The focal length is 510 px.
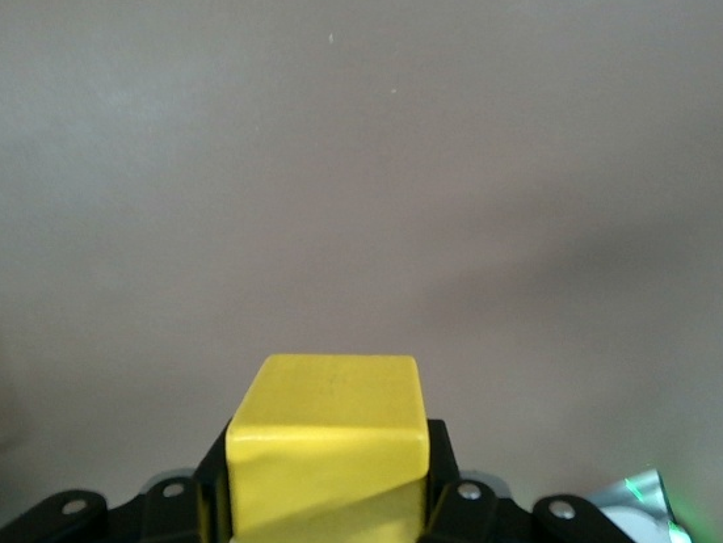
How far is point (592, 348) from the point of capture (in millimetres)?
495

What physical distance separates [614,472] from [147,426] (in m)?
0.486

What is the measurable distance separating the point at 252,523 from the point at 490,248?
0.378 metres

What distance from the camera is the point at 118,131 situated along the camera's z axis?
1.435ft

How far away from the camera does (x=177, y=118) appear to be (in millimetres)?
435

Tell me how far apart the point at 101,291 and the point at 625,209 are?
490 mm

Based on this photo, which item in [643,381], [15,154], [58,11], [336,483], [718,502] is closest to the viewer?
[336,483]

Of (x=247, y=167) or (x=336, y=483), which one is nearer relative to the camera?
(x=336, y=483)

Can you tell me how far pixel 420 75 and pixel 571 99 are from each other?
0.134 meters

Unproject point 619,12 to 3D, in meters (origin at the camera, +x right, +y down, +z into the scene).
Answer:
(0.218, -0.219, 0.416)

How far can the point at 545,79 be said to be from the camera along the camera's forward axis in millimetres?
429

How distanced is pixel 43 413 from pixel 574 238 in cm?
54.1

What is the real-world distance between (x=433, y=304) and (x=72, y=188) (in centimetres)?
34.1

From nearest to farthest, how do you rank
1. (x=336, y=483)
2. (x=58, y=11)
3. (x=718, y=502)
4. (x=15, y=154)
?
(x=336, y=483)
(x=58, y=11)
(x=15, y=154)
(x=718, y=502)

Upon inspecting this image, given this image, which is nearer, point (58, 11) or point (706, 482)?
point (58, 11)

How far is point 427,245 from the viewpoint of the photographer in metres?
0.466

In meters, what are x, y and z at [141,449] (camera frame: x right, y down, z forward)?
(-0.222, 0.180, 0.518)

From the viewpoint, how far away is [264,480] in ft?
0.420

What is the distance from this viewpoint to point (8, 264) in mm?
467

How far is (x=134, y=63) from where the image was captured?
423mm

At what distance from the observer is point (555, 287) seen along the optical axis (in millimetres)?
479

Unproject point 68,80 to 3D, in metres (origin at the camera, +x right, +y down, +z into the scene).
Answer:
(-0.246, -0.161, 0.426)
